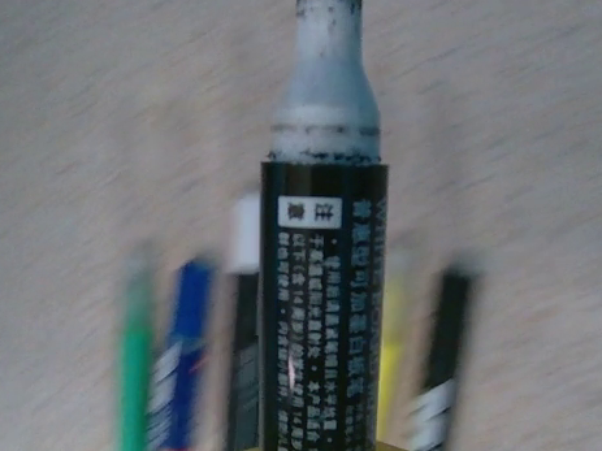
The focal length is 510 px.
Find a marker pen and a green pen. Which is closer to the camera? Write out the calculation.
Marker pen: at (324, 173), depth: about 5.7 cm
Green pen: at (139, 289), depth: about 24.4 cm
Comparison: 5.7 < 24.4
Closer: marker pen
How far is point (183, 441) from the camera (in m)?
0.22
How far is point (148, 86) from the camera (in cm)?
24.4
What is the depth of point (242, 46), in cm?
22.6
